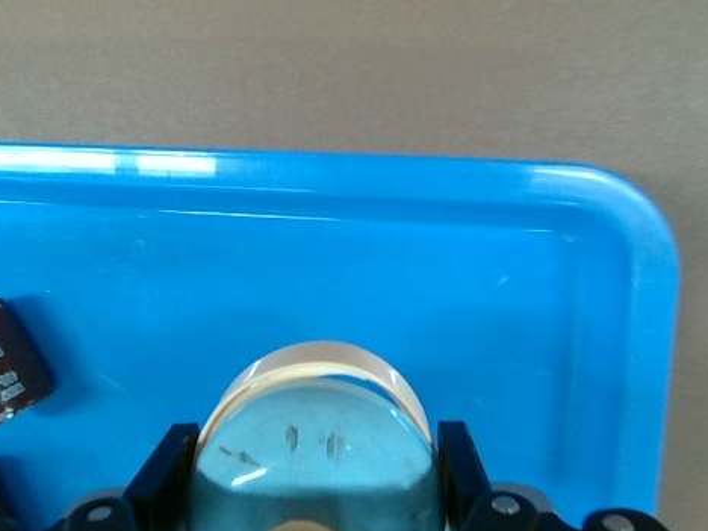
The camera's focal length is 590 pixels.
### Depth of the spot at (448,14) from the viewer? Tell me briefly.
The spot at (448,14) lies at roughly 21.1 centimetres from the camera.

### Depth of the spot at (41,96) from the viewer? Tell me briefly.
The spot at (41,96) lies at roughly 23.8 centimetres from the camera.

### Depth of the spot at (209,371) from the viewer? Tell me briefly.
The spot at (209,371) lies at roughly 24.3 centimetres from the camera.

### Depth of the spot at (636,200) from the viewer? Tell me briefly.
The spot at (636,200) lies at roughly 18.1 centimetres from the camera.

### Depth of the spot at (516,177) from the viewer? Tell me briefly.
The spot at (516,177) lies at roughly 18.5 centimetres from the camera.

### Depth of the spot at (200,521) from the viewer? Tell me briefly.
The spot at (200,521) lies at roughly 12.8 centimetres from the camera.

